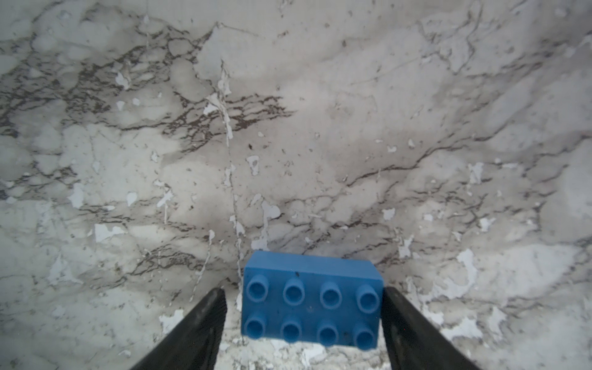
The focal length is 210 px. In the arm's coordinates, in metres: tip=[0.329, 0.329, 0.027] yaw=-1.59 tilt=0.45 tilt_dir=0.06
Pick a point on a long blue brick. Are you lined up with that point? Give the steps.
Long blue brick: pixel (312, 308)
Where the gripper would land: (298, 302)
Offset right in the picture: about 0.006 m
Offset up in the picture: about 0.000 m
Picture right, in the arm's axes = (cos(yaw), sin(yaw)) = (cos(-1.59), sin(-1.59)) = (-0.019, -1.000)
Picture up, in the arm's axes = (-sin(yaw), cos(yaw)) = (1.000, -0.019)
Move = offset right * picture right + offset up * picture up = 0.006 * (-0.019, -1.000) + 0.000 * (1.000, -0.019) = (0.000, -0.006) m
New position = tip + move = (0.329, 0.329) + (0.000, -0.006) = (0.329, 0.323) m
Distance to move = sqrt(0.000^2 + (-0.006)^2) = 0.006 m
Lined up (within 0.02 m)? 0.006 < 0.02, so yes
